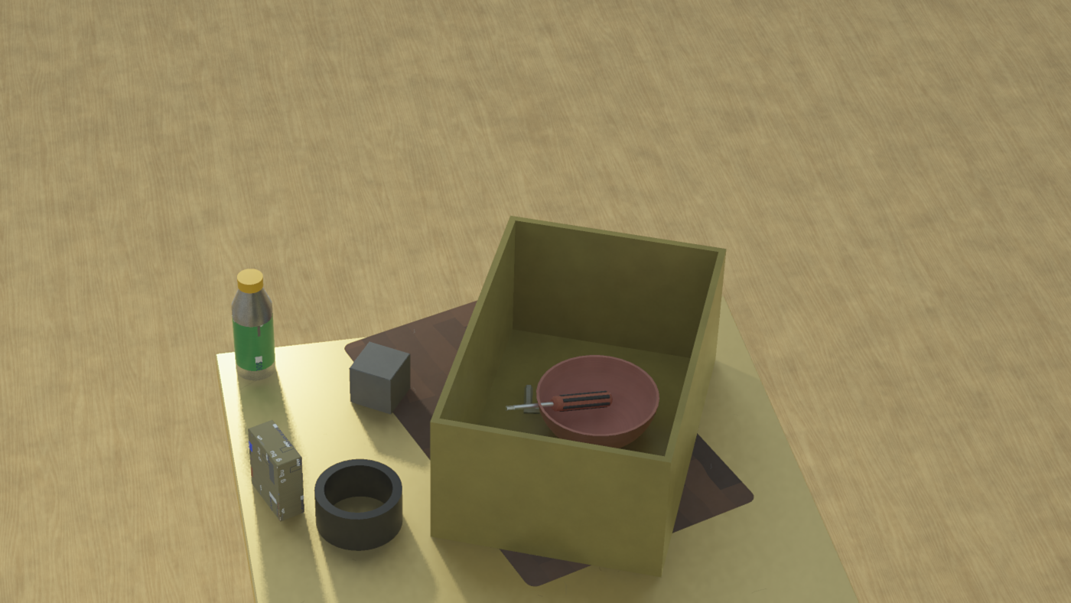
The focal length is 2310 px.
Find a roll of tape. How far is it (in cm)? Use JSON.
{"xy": [362, 523], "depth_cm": 251.3}
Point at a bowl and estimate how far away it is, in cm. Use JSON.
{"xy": [600, 422], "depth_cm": 270.4}
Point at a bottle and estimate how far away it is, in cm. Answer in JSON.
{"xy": [253, 327], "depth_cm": 270.6}
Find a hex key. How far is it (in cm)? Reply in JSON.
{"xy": [529, 400], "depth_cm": 272.3}
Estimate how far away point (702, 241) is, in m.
4.377
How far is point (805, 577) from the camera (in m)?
2.525
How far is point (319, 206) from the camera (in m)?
4.432
